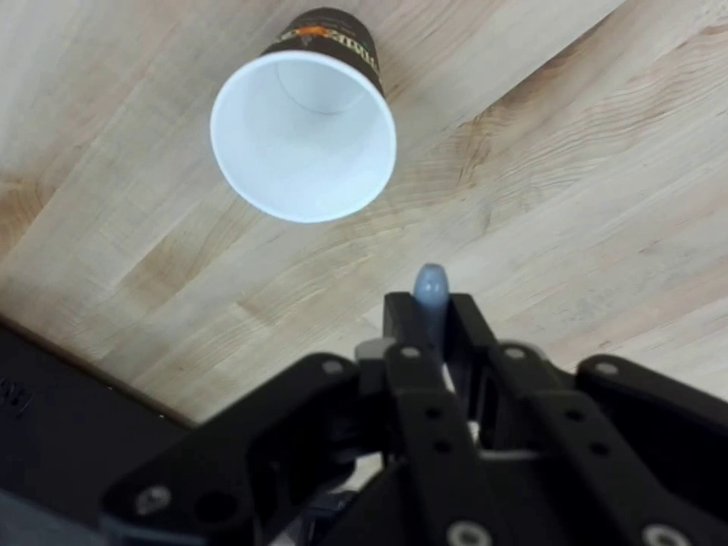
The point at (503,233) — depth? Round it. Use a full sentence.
The distance from the camera to the point at (503,233) is 42 cm.

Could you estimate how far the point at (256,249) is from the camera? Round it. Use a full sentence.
The z-distance from the camera to the point at (256,249) is 45 cm.

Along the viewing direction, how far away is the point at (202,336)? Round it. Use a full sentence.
Seen from the camera, the point at (202,336) lies at a depth of 53 cm.

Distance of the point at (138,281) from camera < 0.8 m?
yes

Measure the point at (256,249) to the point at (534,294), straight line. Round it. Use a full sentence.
From the point at (256,249) to the point at (534,294) it is 23 cm.

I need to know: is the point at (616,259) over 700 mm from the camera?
no

